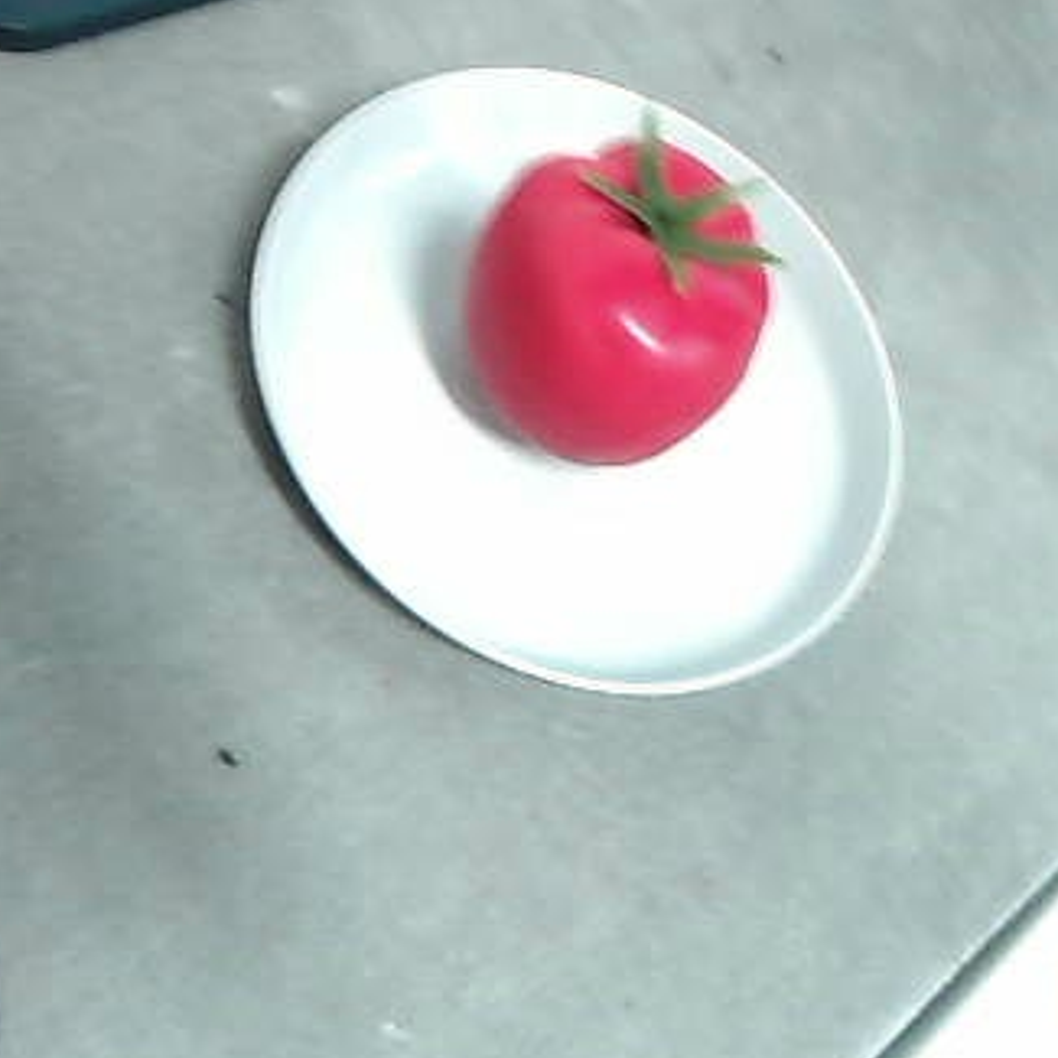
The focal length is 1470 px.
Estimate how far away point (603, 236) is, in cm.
35.2
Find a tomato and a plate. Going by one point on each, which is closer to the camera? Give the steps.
Tomato: pixel (620, 271), depth ≈ 35.1 cm
Plate: pixel (685, 571), depth ≈ 40.5 cm
Depths: 35.1 < 40.5
Closer: tomato
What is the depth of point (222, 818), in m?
0.338
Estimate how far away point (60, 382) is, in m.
0.360
